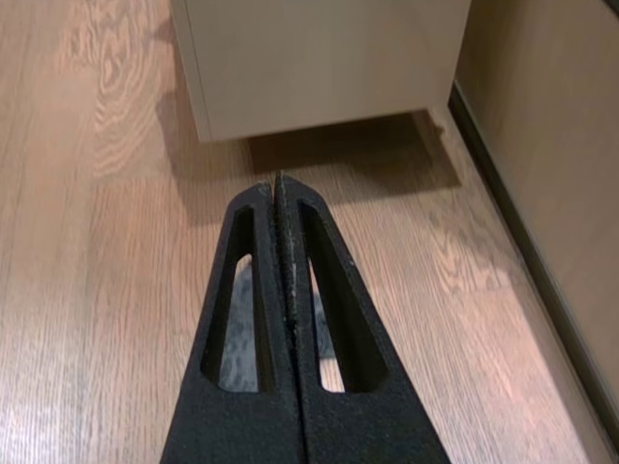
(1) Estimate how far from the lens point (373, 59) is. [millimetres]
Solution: About 834 millimetres.
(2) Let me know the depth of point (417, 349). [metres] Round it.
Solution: Somewhere near 0.81 metres.
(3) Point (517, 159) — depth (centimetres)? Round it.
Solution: It's about 87 centimetres away.
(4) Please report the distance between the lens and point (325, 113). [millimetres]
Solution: That's 890 millimetres.
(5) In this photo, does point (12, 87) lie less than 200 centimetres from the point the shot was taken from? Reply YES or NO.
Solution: YES
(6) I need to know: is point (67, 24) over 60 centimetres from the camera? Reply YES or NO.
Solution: YES
